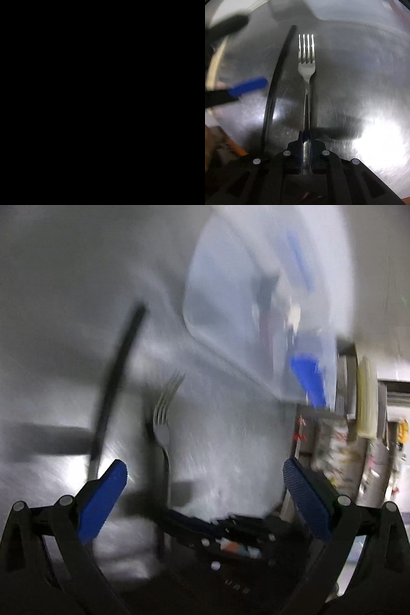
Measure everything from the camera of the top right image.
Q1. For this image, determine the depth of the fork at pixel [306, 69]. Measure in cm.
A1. 12.9 cm

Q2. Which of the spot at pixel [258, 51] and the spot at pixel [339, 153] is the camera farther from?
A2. the spot at pixel [258, 51]

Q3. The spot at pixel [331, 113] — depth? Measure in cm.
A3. 11.7 cm

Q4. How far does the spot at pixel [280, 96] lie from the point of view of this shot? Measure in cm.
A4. 13.8 cm

